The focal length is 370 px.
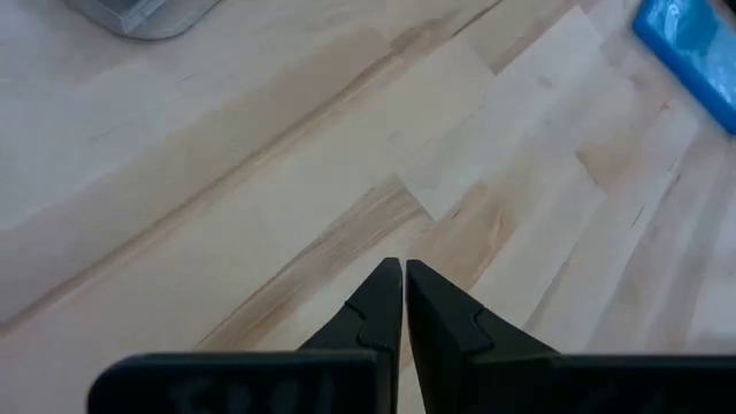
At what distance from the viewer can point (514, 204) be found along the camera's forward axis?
26.3cm

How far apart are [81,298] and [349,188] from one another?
0.136 m

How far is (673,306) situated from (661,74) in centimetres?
24.5

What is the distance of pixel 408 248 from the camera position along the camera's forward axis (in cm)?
22.3

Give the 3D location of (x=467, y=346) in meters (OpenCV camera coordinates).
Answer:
(0.016, 0.022, 0.060)

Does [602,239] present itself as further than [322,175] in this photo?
Yes

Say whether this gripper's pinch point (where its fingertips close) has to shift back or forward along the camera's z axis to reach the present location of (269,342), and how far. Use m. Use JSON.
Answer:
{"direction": "forward", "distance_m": 0.071}

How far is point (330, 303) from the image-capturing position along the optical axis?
0.646 ft

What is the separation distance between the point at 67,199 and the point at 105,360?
73mm

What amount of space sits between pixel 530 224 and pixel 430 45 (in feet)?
0.488

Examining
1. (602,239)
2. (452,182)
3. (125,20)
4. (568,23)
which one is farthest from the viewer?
(568,23)

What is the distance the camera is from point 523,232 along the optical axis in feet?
0.851

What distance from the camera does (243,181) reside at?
0.196 metres

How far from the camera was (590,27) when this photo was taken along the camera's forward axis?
1.175 ft

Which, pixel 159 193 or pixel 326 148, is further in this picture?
pixel 326 148

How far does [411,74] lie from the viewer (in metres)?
0.258

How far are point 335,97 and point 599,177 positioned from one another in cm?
22.8

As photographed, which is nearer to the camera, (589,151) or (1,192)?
(1,192)

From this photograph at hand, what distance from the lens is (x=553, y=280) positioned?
259 mm

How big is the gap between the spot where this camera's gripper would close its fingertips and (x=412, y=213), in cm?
12.2

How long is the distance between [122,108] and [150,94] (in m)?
0.015

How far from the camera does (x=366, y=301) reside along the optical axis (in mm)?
77

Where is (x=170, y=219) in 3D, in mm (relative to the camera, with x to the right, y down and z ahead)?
(-96, 4, 178)

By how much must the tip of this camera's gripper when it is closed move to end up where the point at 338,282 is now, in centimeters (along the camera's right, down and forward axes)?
(-2.8, 1.9, 9.2)

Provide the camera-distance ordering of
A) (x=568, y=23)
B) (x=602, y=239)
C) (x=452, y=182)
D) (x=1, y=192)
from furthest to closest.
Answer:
(x=568, y=23) → (x=602, y=239) → (x=452, y=182) → (x=1, y=192)

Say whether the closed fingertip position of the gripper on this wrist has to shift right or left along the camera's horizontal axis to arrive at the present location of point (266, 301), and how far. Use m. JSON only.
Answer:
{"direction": "left", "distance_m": 0.062}

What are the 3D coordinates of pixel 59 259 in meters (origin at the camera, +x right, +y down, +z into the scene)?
(-0.134, 0.021, 0.158)
